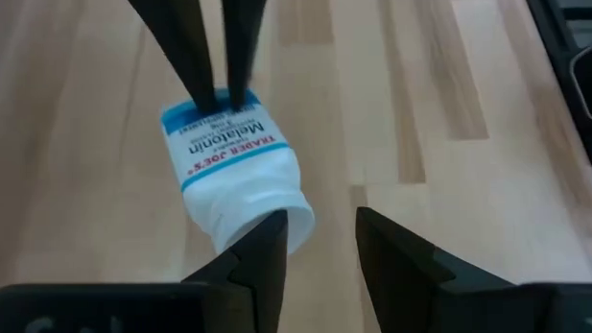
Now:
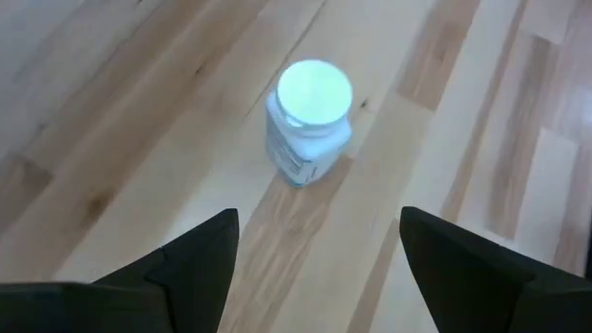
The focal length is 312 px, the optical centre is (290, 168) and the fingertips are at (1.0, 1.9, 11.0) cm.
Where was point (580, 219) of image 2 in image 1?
[541, 71]
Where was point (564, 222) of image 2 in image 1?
[528, 86]
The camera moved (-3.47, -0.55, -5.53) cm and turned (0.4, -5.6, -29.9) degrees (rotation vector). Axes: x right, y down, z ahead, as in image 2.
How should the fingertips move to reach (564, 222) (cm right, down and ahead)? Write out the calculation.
In image 1: (528, 86)
Lens distortion: small
With the camera's turn undone = (528, 86) rotated by (-0.4, 5.6, 29.9) degrees = (589, 230)
Parallax in x = 589 - 564 = 25 px
Pixels from centre = 589 - 290 = 299 px
Depth = (focal length * move right - pixels from centre * move ahead) / parallax = (312 * (-3.47) - 299 * (-5.53)) / 25 = (-1082.64 - (-1653.47)) / 25 = 570.83 / 25 = 22.8 cm
Right of the camera ~ 20.3 cm
Down from the camera ~ 4.0 cm
From the fingertips = (right, down, depth) - fingertips = (20.3, 4.0, 22.8) - (1.0, 1.9, 11.0) = (19.3, 2.1, 11.8) cm
Between the fingers? no
